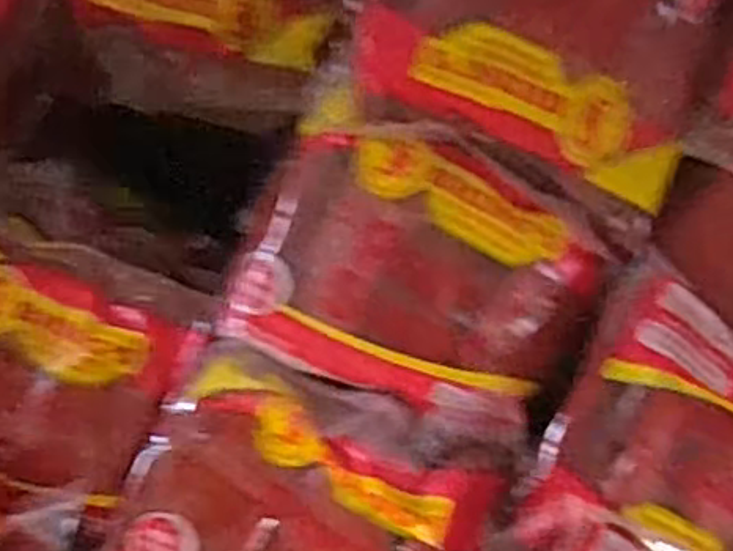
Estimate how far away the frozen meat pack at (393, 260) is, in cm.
35.7
